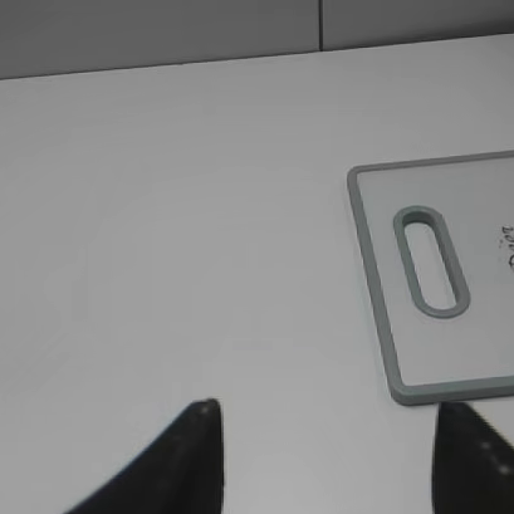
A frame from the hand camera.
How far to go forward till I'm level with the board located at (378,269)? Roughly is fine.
32 centimetres
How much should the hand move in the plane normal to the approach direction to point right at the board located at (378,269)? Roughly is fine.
right 4 centimetres and down 7 centimetres
